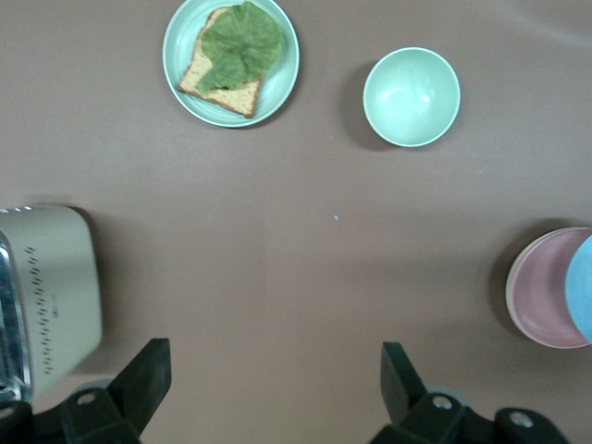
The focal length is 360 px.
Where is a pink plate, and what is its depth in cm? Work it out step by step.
Pixel: (535, 286)
Edge pixels: (546, 345), (549, 233)
Apparent size = sqrt((549 - 546)**2 + (345 - 233)**2) = 112 px
True size ~ 17.9 cm
Depth = focal length * true size / apparent size = 360 * 17.9 / 112 = 57.5 cm
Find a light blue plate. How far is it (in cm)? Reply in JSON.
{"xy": [190, 18], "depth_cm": 52.2}
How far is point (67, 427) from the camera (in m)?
0.092
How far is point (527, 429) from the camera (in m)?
0.091
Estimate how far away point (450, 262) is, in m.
0.583
